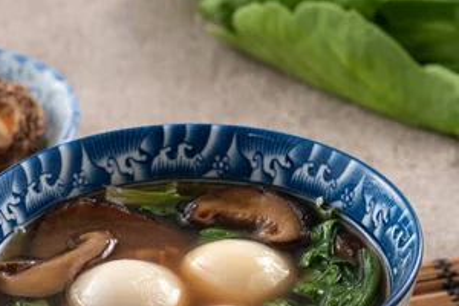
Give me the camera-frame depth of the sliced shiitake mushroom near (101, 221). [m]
0.70m
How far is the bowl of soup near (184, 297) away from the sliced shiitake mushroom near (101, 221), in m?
0.05m
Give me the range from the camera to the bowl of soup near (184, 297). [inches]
26in
